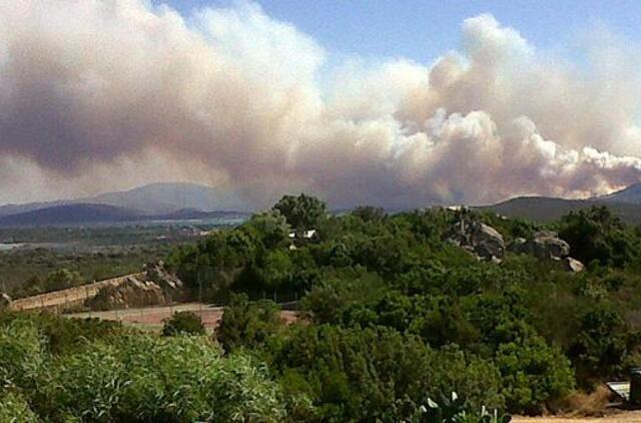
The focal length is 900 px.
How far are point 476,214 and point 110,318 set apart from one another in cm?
2327

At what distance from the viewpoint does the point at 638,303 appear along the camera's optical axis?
26.6 metres

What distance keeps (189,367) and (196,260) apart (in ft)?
93.9

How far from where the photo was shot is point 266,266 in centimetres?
4038

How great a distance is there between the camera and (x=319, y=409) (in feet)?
51.8

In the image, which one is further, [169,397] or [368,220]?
[368,220]

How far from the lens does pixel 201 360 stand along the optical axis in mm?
14531

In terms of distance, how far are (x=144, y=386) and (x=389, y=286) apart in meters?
16.5

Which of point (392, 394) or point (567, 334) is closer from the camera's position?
point (392, 394)

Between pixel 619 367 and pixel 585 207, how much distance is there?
27.2 metres

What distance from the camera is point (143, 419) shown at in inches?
545

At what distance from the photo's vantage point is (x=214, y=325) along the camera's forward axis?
28828 mm

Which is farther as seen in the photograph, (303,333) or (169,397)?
(303,333)

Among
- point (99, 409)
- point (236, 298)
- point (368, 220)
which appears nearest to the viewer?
point (99, 409)

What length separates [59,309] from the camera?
36125 millimetres

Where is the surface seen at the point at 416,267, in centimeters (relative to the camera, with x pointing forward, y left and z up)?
(3241, -346, -201)

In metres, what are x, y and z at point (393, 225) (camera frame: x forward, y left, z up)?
(47.38, -3.84, -0.71)

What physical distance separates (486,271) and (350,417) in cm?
1402

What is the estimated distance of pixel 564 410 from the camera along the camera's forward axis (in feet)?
64.6

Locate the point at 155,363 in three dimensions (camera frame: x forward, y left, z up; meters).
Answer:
(14.43, 2.65, -2.44)

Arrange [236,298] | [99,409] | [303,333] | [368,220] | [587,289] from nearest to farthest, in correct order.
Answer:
[99,409] → [303,333] → [587,289] → [236,298] → [368,220]

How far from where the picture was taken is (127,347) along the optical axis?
1512cm

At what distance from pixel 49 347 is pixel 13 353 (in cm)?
316
